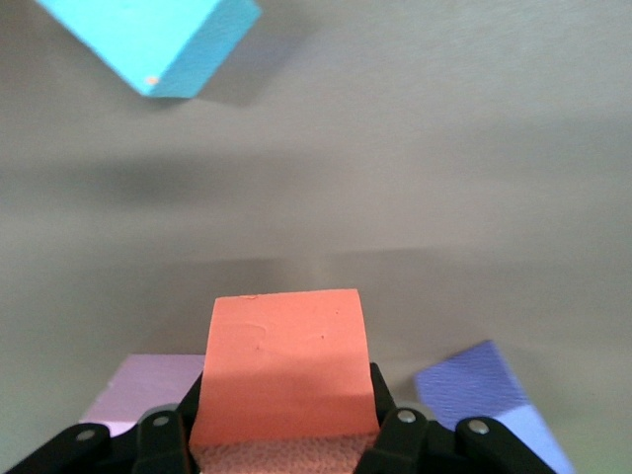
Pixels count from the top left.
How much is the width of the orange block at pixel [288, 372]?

5.7 centimeters.

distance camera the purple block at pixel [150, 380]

24.3 centimeters.

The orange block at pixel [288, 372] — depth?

12.8 centimeters.

